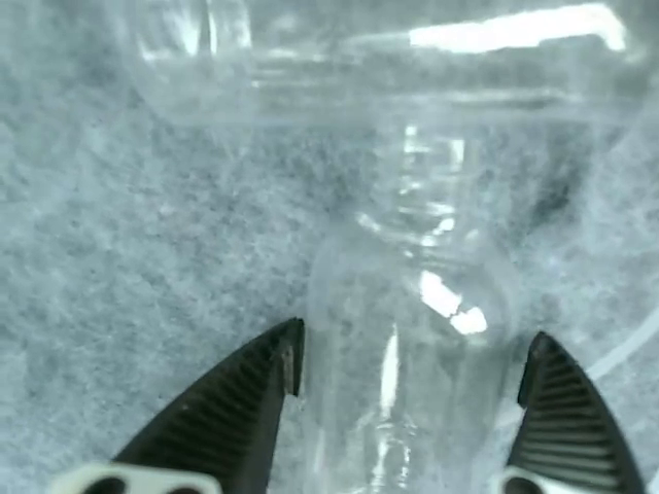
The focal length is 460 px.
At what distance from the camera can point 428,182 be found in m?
0.10

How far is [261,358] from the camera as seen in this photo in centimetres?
10.5

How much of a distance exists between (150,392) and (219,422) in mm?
54

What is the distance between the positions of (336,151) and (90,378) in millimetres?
95

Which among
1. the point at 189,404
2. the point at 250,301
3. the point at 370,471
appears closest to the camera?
the point at 189,404

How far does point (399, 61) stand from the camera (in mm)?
95

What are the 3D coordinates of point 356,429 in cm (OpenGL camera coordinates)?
(0.4, -5.3, -13.5)

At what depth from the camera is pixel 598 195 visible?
0.10 m

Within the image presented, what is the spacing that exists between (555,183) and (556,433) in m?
0.05

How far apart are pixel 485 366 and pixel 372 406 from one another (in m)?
0.03

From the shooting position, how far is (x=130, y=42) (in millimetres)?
95

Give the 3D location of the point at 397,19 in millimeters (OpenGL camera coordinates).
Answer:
(11, 45, -92)

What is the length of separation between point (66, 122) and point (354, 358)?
8.9 centimetres

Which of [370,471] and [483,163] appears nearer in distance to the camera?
[483,163]

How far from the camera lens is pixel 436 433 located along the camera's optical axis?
13.5 cm

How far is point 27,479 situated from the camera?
149 millimetres

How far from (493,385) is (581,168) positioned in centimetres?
6.1

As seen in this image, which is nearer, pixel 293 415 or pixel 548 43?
pixel 548 43

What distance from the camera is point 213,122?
10.1 cm

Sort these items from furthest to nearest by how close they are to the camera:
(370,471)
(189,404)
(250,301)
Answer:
1. (370,471)
2. (250,301)
3. (189,404)

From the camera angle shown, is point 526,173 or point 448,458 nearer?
point 526,173

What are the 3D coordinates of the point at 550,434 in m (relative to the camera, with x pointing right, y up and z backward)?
(0.038, -0.035, -0.086)

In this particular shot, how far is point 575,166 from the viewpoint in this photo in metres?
0.10
